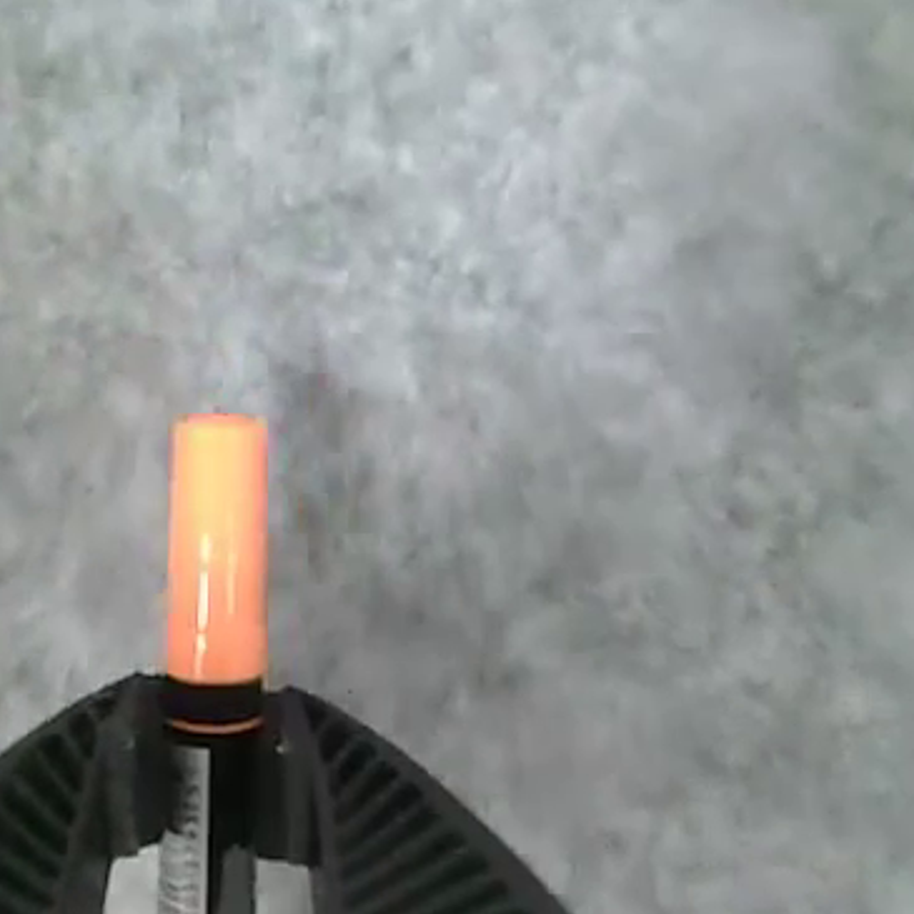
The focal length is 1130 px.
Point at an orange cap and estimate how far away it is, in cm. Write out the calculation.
Pixel: (216, 547)
Endpoints: (214, 414), (214, 684)
Size in the image = 684 - 414 = 270 px
Physical size: about 2.7 cm
Depth = focal length * physical size / size in the image = 1130 * 2.7 / 270 = 11.3 cm
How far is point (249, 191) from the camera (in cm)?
12.9
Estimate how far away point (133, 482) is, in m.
0.135
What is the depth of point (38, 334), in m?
0.130
